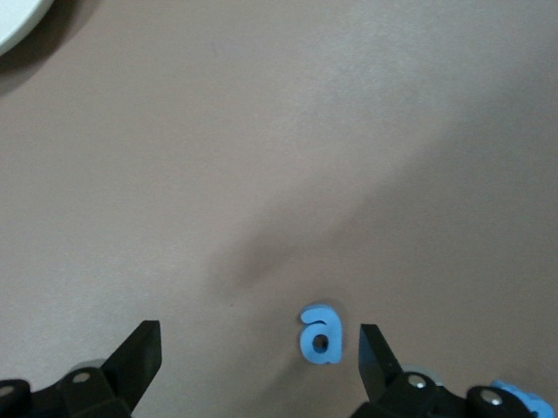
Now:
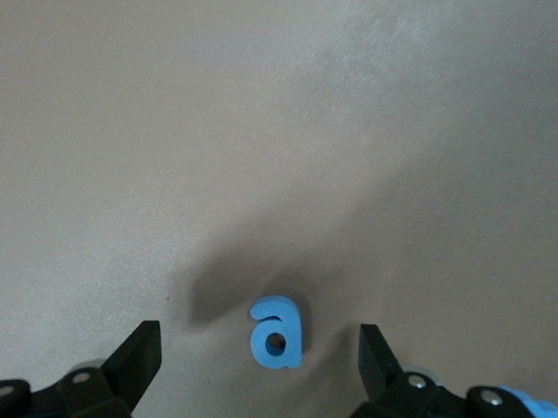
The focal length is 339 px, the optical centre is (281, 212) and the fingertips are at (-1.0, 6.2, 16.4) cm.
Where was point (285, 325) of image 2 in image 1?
[328, 328]
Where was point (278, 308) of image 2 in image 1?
[323, 314]
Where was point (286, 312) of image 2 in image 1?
[329, 317]
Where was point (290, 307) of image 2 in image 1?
[333, 313]
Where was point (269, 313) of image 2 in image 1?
[316, 318]
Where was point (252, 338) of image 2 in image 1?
[301, 338]
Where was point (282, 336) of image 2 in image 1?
[326, 337]
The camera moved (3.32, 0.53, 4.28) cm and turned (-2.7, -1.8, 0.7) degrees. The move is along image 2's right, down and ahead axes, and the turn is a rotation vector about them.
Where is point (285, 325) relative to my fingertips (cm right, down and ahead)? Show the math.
In image 1: (328, 328)
Lens distortion: small
Without the rotation = (328, 328) rotated by (2.7, 1.8, -0.7) degrees = (339, 310)
Parallax in x = 339 - 285 = 54 px
Pixels from centre = 339 - 281 = 58 px
Depth = (focal length * move right - pixels from centre * move ahead) / parallax = (339 * 3.32 - 58 * 4.28) / 54 = (1125.48 - 248.24) / 54 = 877.24 / 54 = 16.2 cm
Right of the camera = (x - centre x) * depth / focal length = (285 - 281) * 16.2 / 339 = 0.2 cm
Down from the camera = (y - centre y) * depth / focal length = (325 - 212) * 16.2 / 339 = 5.4 cm
Offset = (right, down, depth) - fingertips = (0.2, 5.4, 16.2) - (-1.0, 6.2, 16.4) = (1.2, -0.8, -0.2) cm
Is that point where the fingertips would close? yes
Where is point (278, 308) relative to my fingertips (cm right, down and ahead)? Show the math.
In image 1: (323, 314)
Lens distortion: small
Without the rotation = (323, 314) rotated by (2.7, 1.8, -0.7) degrees = (334, 297)
Parallax in x = 334 - 278 = 56 px
Pixels from centre = 334 - 281 = 53 px
Depth = (focal length * move right - pixels from centre * move ahead) / parallax = (339 * 3.32 - 53 * 4.28) / 56 = (1125.48 - 226.84) / 56 = 898.64 / 56 = 16.0 cm
Right of the camera = (x - centre x) * depth / focal length = (278 - 281) * 16.0 / 339 = -0.1 cm
Down from the camera = (y - centre y) * depth / focal length = (308 - 212) * 16.0 / 339 = 4.5 cm
Offset = (right, down, depth) - fingertips = (-0.1, 4.5, 16.0) - (-1.0, 6.2, 16.4) = (0.9, -1.7, -0.4) cm
Is that point where the fingertips would close? maybe
